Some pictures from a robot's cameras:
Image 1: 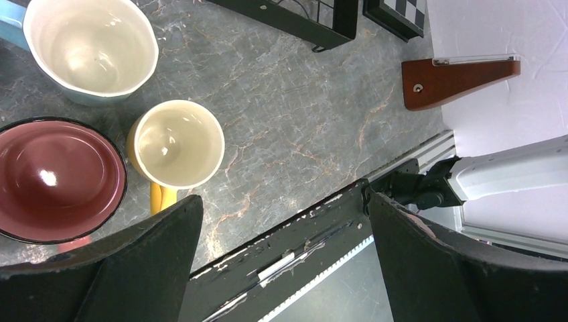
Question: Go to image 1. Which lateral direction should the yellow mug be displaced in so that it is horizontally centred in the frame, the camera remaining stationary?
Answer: Right

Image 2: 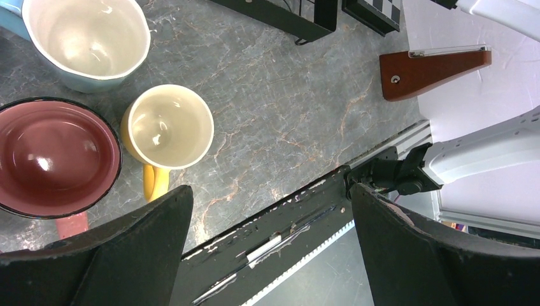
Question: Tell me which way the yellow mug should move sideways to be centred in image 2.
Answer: Right

